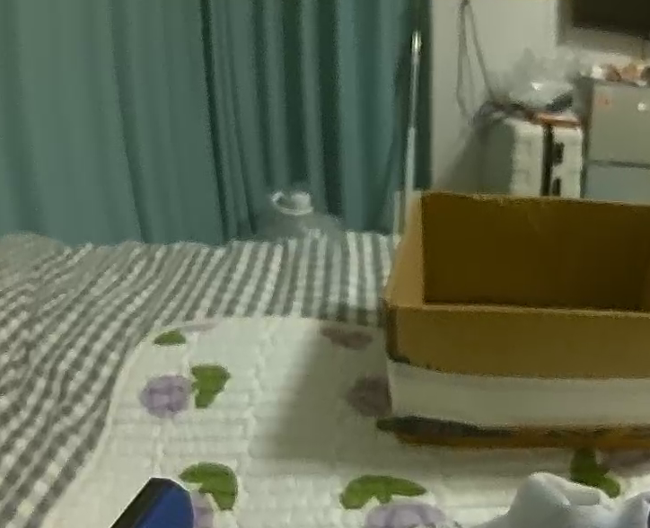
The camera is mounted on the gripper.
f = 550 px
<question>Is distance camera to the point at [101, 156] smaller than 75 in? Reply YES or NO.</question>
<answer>YES</answer>
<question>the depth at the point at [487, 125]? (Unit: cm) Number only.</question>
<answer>202.1</answer>
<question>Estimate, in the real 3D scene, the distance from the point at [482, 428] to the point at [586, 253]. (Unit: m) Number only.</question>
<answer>0.207</answer>
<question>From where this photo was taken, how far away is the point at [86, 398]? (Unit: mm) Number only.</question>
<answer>410</answer>
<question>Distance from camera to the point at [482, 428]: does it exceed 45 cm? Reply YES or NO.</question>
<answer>NO</answer>
